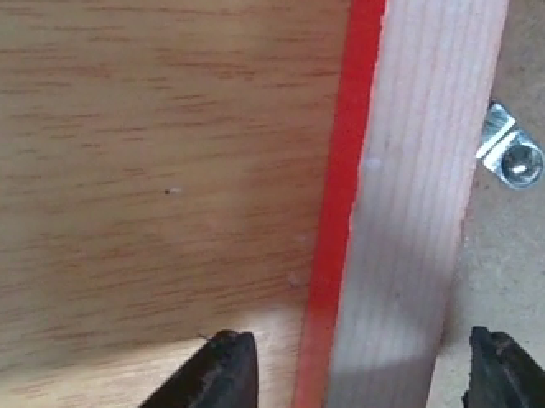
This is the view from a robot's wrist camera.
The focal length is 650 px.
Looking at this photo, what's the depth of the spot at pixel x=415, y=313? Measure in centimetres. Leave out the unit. 9.0
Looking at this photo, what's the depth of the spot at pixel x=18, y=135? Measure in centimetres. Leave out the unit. 9.6
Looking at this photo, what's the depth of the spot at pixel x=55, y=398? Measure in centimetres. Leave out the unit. 11.2
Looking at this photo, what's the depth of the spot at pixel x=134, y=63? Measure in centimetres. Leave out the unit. 9.3
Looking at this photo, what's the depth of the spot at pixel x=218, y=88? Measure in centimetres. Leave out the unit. 9.6
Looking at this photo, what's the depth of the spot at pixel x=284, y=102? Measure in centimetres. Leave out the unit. 9.7
